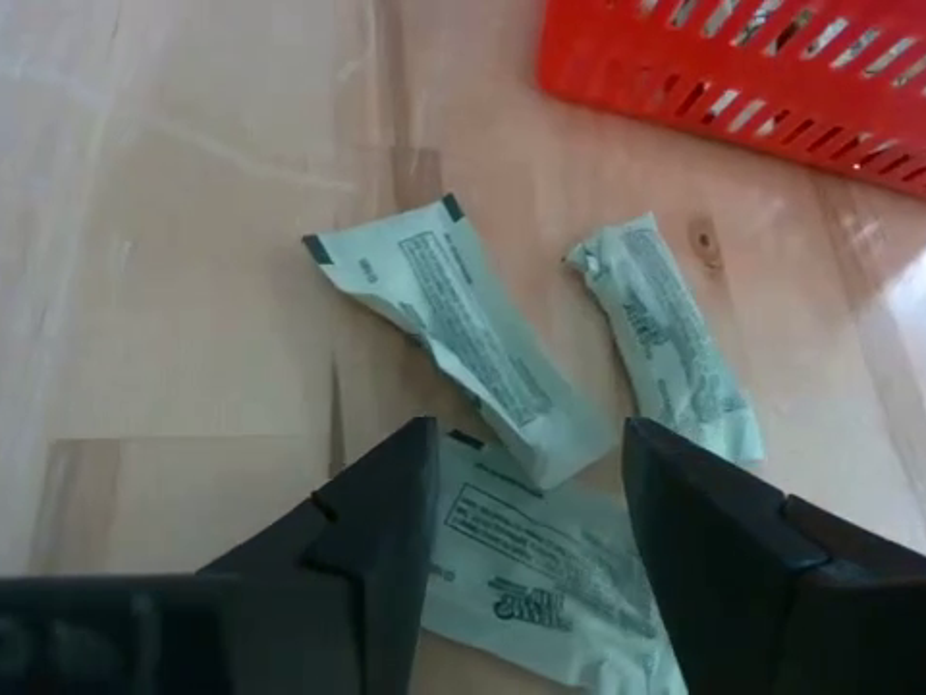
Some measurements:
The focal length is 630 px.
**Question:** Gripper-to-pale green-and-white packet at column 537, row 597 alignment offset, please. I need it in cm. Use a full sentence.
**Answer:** In the plane normal to the approach direction, the tool must move to align with the pale green-and-white packet at column 537, row 597 by 0 centimeters left and 2 centimeters down.

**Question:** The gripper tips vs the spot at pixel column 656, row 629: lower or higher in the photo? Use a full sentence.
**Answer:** In the photo, the gripper tips appear higher than the spot at pixel column 656, row 629.

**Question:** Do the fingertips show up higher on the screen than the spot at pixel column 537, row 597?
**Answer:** Yes.

